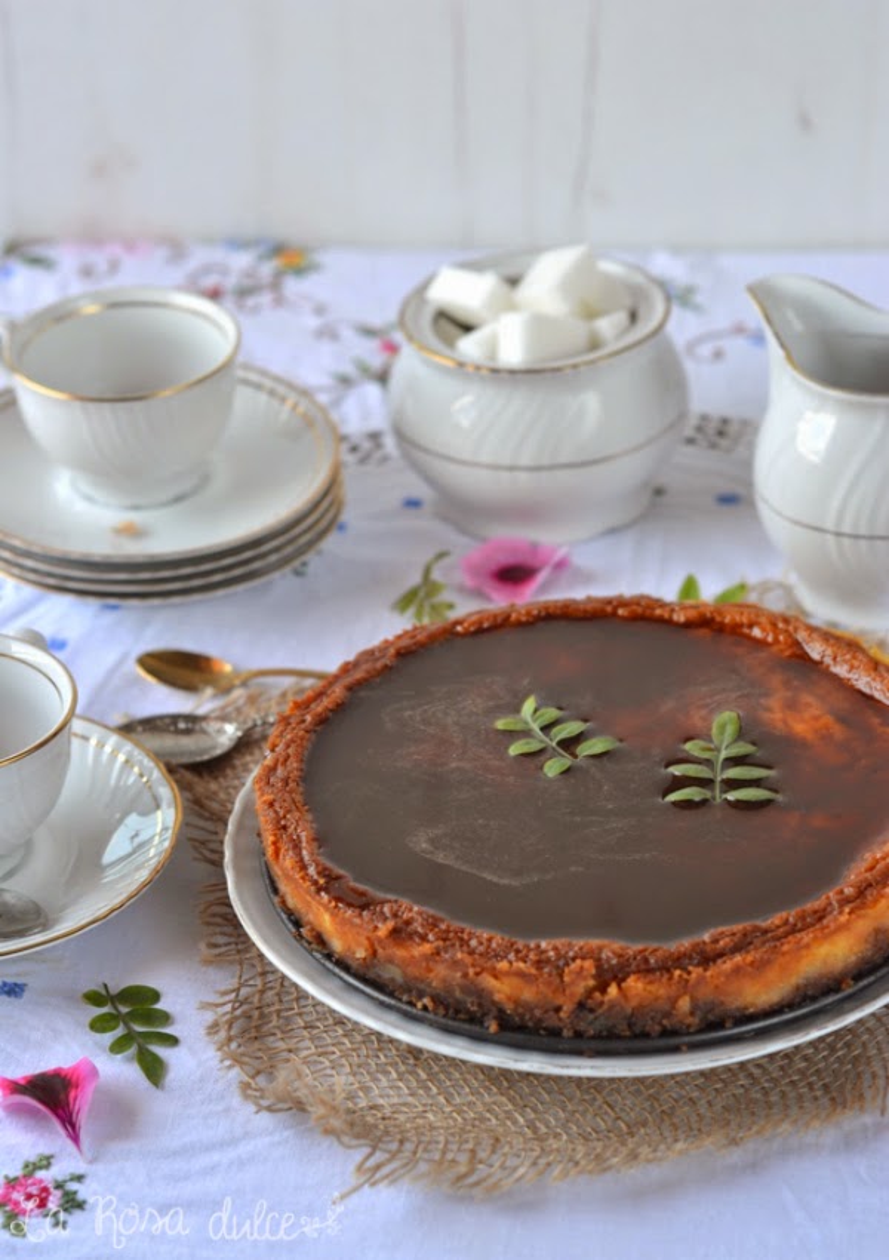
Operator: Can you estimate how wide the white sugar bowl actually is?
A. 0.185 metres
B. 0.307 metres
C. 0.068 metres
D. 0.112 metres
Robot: D. 0.112 metres
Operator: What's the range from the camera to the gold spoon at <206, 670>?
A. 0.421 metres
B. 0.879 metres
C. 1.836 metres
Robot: B. 0.879 metres
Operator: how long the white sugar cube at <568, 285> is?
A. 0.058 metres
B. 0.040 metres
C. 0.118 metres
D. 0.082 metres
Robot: B. 0.040 metres
